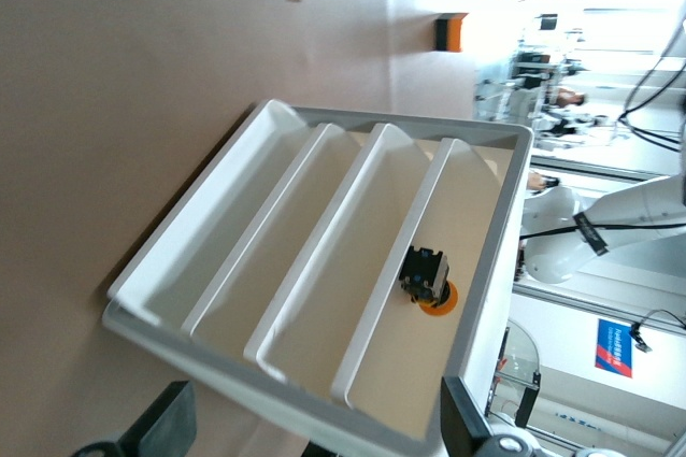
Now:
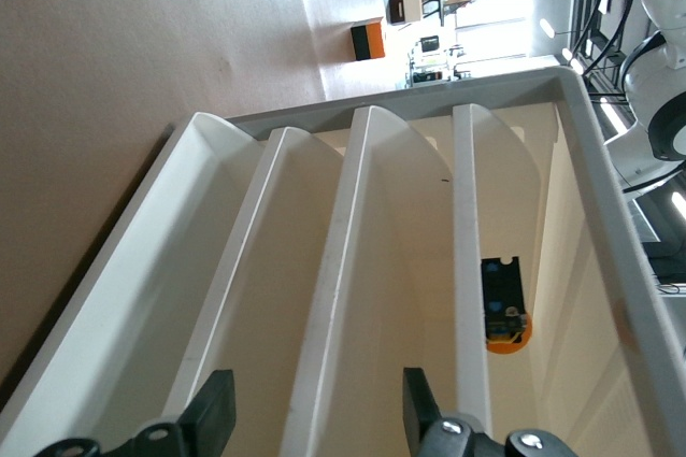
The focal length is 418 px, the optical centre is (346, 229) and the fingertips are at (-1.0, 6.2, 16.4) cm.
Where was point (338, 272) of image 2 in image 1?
[324, 232]
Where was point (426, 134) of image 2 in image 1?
[425, 150]
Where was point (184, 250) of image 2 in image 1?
[244, 190]
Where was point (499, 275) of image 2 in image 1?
[428, 260]
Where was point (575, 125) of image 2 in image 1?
[508, 174]
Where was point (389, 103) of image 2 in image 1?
[402, 124]
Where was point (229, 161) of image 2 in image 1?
[287, 136]
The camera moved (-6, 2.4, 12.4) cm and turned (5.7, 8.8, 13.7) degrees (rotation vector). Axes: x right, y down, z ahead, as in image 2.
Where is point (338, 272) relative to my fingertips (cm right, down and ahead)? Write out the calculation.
Same point in image 1: (324, 232)
Lens distortion: small
Corrected for the turn = (324, 232) rotated by (-5.7, -8.8, -13.7) degrees = (265, 287)
Parallax in x = 265 − 338 = -73 px
Pixels from centre = 265 − 346 = -81 px
Depth = (focal length × move right − pixels from centre × move ahead) / parallax = (418 × (-6) − (-81) × 12.4) / (-73) = (-2508 − (-1004.4)) / (-73) = -1503.6 / (-73) = 20.6 cm
Right of the camera = (x − centre x) × depth / focal length = (338 − 346) × 20.6 / 418 = -0.4 cm
Down from the camera = (y − centre y) × depth / focal length = (272 − 229) × 20.6 / 418 = 2.1 cm
Offset = (right, down, depth) − fingertips = (-0.4, 2.1, 20.6) − (-1.0, 6.2, 16.4) = (0.6, -4.1, 4.2) cm
Between the fingers? no
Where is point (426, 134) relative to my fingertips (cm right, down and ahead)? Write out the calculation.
Same point in image 1: (425, 150)
Lens distortion: small
Corrected for the turn = (425, 150) rotated by (-5.7, -8.8, -13.7) degrees = (344, 185)
Parallax in x = 344 − 426 = -82 px
Pixels from centre = 344 − 346 = -2 px
Depth = (focal length × move right − pixels from centre × move ahead) / parallax = (418 × (-6) − (-2) × 12.4) / (-82) = (-2508 − (-24.8)) / (-82) = -2483.2 / (-82) = 30.3 cm
Right of the camera = (x − centre x) × depth / focal length = (426 − 346) × 30.3 / 418 = 5.8 cm
Down from the camera = (y − centre y) × depth / focal length = (134 − 229) × 30.3 / 418 = -6.9 cm
Offset = (right, down, depth) − fingertips = (5.8, -6.9, 30.3) − (-1.0, 6.2, 16.4) = (6.8, -13.1, 13.9) cm
Between the fingers? no
